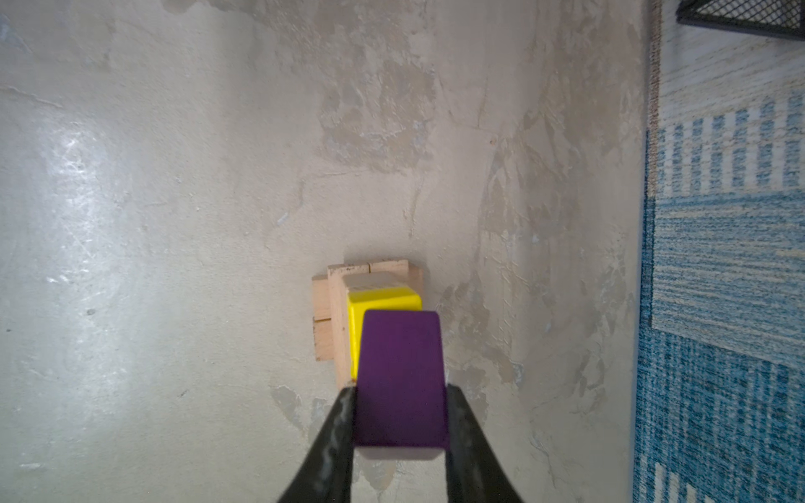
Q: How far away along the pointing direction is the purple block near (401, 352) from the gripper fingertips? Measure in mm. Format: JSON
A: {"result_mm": 10}
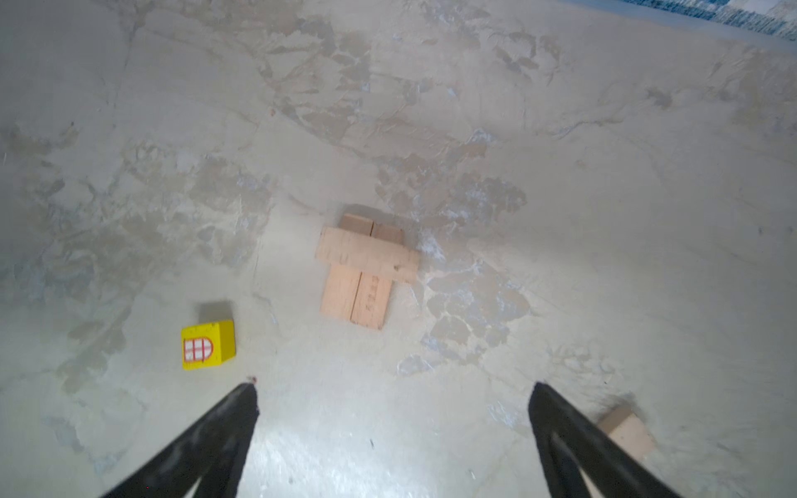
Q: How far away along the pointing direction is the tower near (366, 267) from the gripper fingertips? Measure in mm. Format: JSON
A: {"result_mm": 114}
